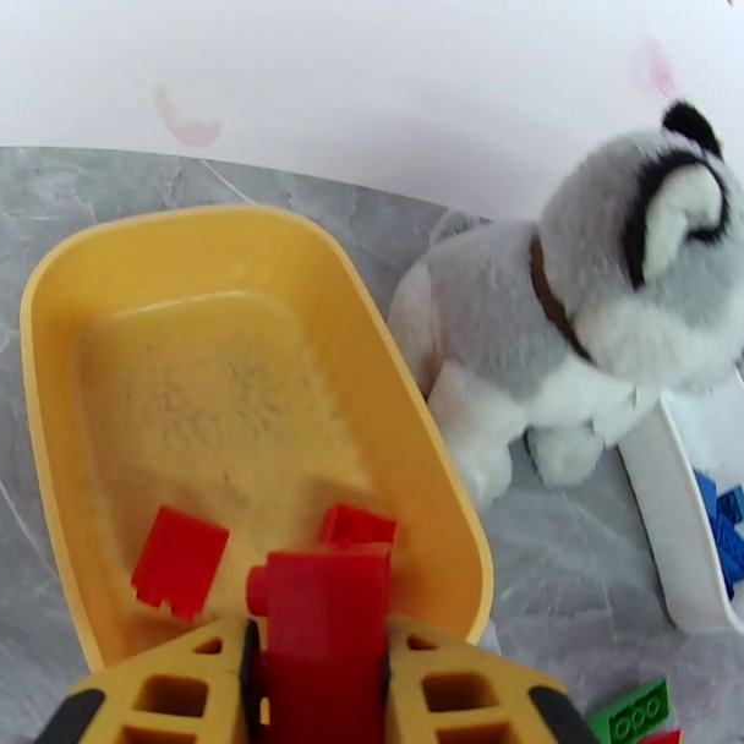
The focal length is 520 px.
- If grasping right here misses the plush husky @ (590, 318), should the retry be further to the right or left in the camera view?
= right
- If a sensor reports each object's distance from the lens in meters, which reading would be higher, the red brick @ (328, 611) or the plush husky @ (590, 318)?
= the plush husky
- If a waterline drawn on the image rose steadily from its bottom edge, which of the red brick @ (328, 611) or the plush husky @ (590, 318) would it reach last?
= the plush husky
- With the origin at the red brick @ (328, 611) and x increasing to the left in the image, is the plush husky @ (590, 318)'s x coordinate negative or positive?
= negative
